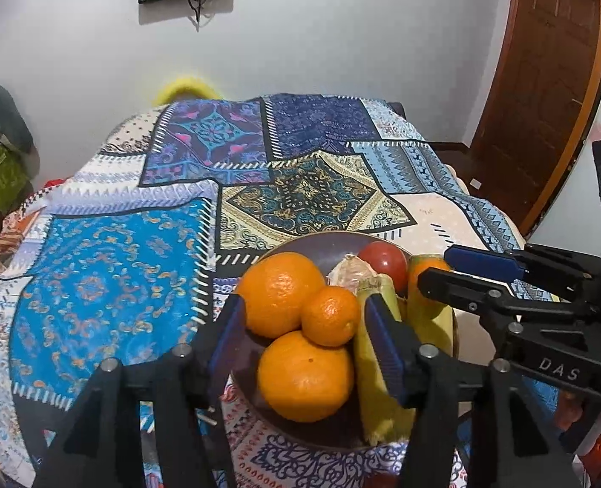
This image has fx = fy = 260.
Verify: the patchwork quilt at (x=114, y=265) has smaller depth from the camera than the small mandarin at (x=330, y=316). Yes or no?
No
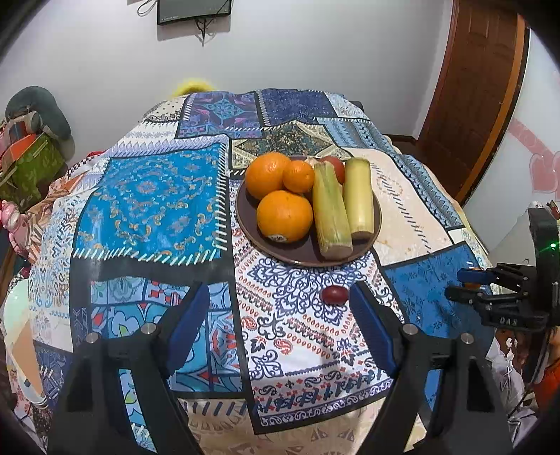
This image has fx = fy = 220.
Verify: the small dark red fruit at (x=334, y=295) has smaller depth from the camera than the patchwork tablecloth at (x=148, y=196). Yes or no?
Yes
